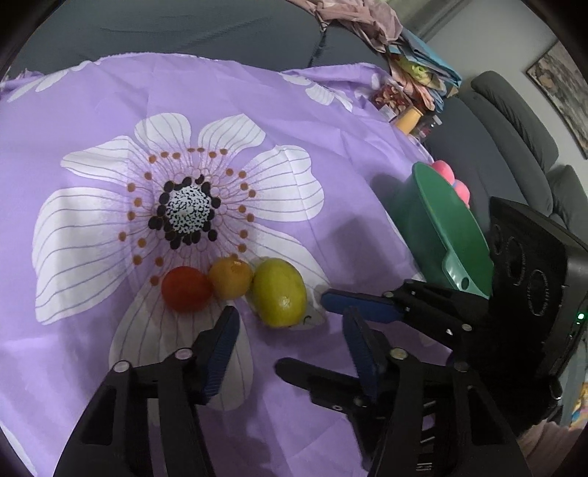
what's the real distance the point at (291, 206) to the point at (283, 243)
Around 3.2 cm.
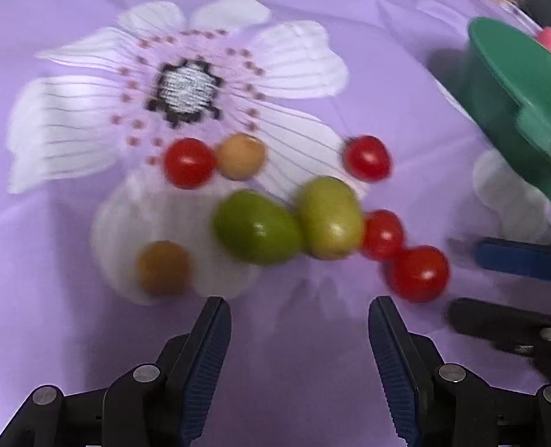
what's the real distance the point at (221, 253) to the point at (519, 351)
Around 14.1 cm.
